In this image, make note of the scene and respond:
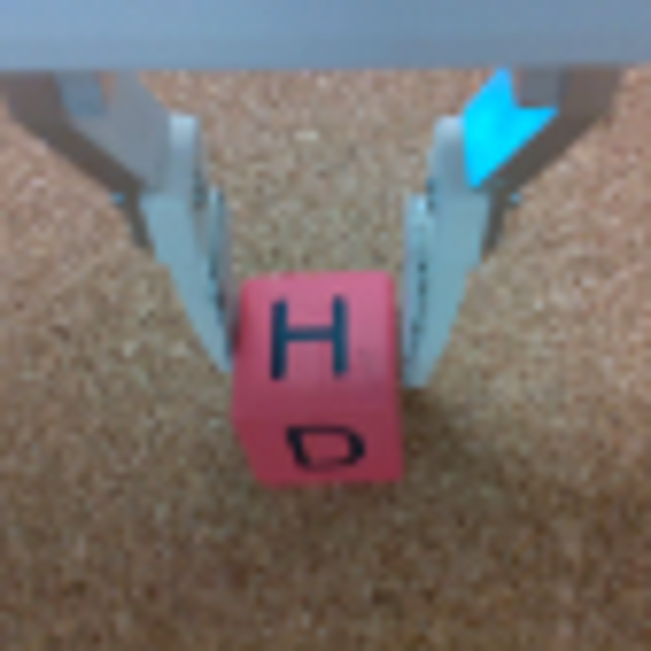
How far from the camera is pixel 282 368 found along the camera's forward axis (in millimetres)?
170

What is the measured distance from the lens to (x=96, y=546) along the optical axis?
0.641ft

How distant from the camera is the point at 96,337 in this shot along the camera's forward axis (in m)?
0.231

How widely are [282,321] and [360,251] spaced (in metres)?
0.068

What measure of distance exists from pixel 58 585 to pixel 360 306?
0.315 feet

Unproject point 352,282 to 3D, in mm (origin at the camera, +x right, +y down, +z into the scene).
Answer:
(4, -10, 180)

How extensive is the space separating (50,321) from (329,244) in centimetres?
8.3

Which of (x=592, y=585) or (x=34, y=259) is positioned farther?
(x=34, y=259)

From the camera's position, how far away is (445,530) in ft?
0.617

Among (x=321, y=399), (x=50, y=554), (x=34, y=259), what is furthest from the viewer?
(x=34, y=259)

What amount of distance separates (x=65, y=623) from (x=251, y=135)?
16.0 centimetres

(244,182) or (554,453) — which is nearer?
(554,453)

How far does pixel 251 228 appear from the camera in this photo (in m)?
0.248

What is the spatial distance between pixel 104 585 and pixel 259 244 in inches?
4.13

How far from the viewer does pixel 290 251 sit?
241mm

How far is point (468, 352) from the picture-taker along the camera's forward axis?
0.214 metres

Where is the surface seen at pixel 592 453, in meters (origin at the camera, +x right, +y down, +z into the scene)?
(0.062, 0.030, 0.194)

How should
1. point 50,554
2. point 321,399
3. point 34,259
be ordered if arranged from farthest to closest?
point 34,259
point 50,554
point 321,399

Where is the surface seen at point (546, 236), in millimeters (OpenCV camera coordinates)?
(61, -26, 233)

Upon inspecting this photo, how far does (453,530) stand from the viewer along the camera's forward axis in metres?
0.188

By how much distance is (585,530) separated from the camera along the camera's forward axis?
18.4 centimetres

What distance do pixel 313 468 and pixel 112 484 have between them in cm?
5.3
